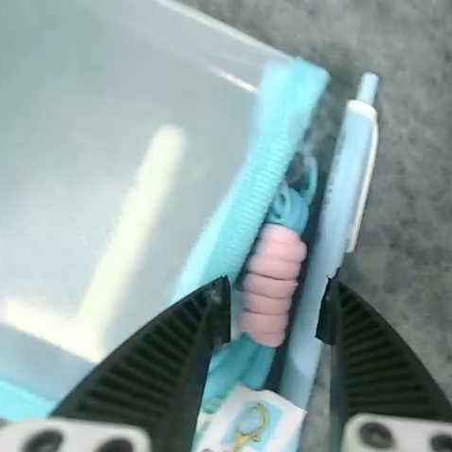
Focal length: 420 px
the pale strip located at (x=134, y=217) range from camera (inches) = 5.6
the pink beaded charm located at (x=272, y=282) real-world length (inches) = 1.5
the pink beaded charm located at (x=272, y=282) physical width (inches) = 0.7
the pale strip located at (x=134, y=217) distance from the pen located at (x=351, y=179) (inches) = 2.9
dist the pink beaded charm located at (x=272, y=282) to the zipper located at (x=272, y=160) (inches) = 1.5
